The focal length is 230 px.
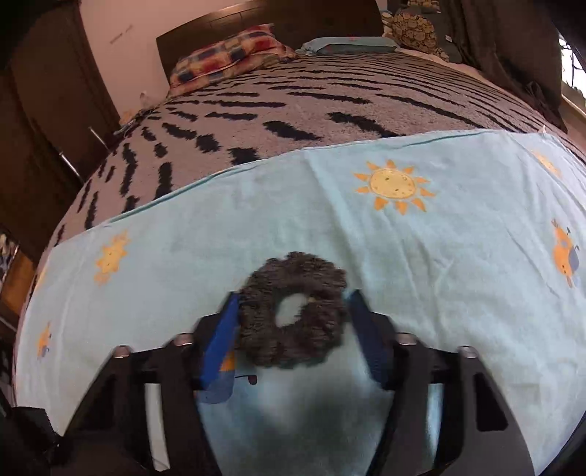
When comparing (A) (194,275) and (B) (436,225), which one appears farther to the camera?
(A) (194,275)

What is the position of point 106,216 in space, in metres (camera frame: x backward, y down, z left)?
(-0.257, -0.038, 0.283)

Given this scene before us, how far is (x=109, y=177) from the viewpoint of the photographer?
383 millimetres

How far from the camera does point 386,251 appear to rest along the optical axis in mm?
123

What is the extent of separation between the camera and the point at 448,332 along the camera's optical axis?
84mm

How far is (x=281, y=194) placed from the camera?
0.575ft

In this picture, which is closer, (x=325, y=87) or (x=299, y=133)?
(x=299, y=133)

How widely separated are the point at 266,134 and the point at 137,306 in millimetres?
244

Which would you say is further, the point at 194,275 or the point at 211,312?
the point at 194,275

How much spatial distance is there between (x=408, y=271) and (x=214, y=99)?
2.416ft

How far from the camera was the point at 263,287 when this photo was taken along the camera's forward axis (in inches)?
4.55

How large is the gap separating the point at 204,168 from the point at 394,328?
0.253m

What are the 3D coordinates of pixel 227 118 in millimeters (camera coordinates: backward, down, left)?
(-376, -236, 124)

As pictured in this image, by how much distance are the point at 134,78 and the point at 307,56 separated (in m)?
1.198

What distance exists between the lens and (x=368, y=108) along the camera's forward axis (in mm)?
264

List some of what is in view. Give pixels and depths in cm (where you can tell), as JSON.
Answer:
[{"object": "dark wardrobe", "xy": [40, 110]}, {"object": "dark grey fuzzy scrunchie", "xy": [293, 309], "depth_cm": 11.5}, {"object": "towel", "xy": [439, 256], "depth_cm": 11.1}]

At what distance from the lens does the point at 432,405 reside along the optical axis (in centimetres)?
6.5

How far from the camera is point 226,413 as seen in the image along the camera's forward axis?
0.086 m
